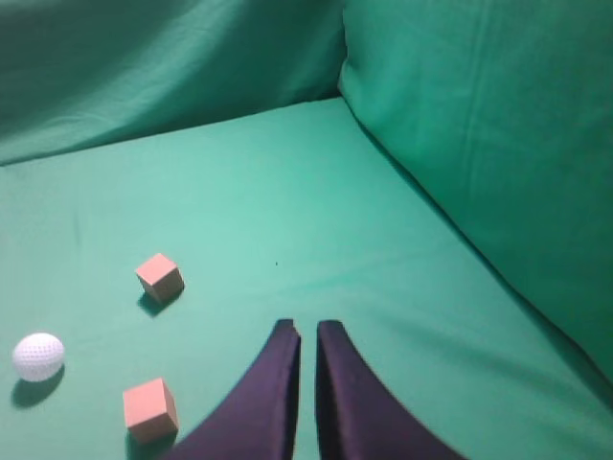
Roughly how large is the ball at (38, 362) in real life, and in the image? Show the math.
Real span: about 4.0 cm
Edges: (38, 333), (38, 381)
Span in pixels = 381 - 333 = 48 px
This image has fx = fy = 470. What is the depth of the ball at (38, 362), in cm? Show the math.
Depth = focal length * real span / span in pixels = 470 * 4.0 / 48 = 39.2 cm
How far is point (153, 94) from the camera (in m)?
0.715
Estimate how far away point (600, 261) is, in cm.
33.0
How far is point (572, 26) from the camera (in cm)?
31.0
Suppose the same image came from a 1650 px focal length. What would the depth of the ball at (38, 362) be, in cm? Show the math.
Depth = focal length * real span / span in pixels = 1650 * 4.0 / 48 = 137.5 cm
